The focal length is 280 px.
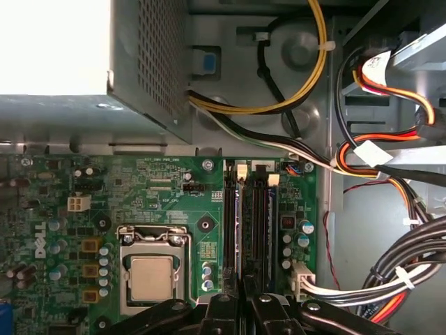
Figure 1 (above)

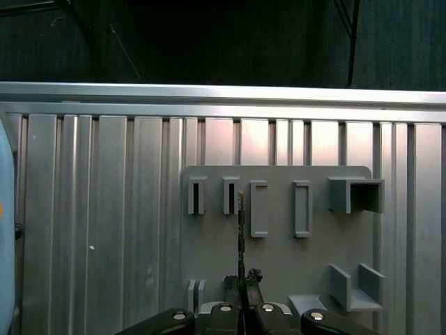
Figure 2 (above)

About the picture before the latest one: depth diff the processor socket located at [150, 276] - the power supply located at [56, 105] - 13 cm
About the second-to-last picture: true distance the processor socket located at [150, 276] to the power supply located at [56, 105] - 16 cm
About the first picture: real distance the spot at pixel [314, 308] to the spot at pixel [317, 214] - 12 cm
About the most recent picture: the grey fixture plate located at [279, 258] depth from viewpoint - 30 cm
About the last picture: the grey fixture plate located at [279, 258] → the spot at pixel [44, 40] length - 135 cm
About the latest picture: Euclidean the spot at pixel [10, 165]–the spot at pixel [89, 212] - 9 cm
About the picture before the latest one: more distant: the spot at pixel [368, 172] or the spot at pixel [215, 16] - The spot at pixel [215, 16]
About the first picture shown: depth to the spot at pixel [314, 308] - 10 cm
